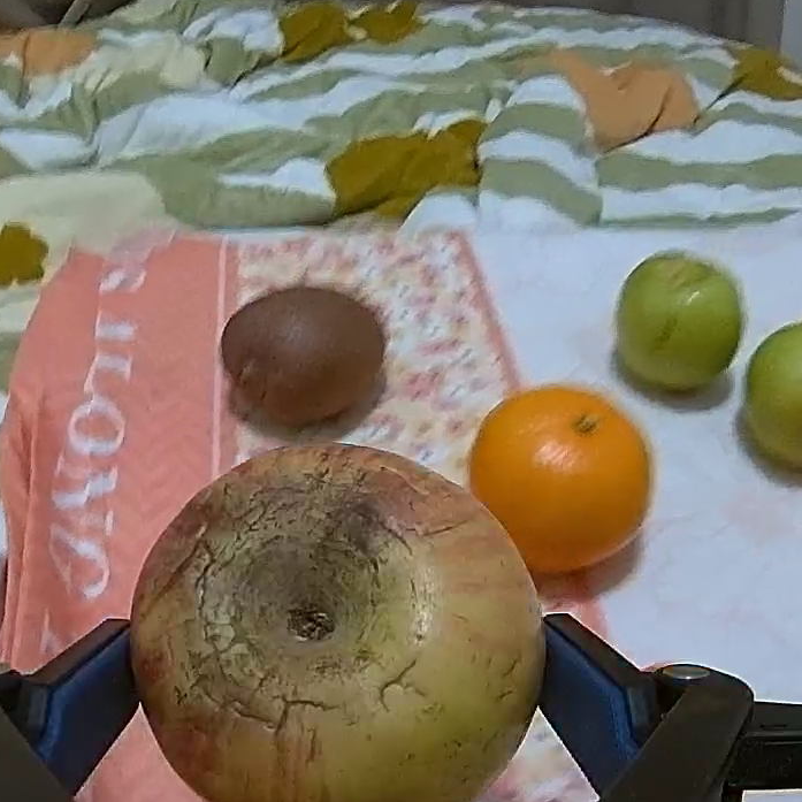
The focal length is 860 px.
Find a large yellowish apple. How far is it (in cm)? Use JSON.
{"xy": [335, 646], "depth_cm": 12.0}
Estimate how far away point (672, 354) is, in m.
0.298
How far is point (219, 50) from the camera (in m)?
1.035
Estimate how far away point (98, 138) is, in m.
0.887
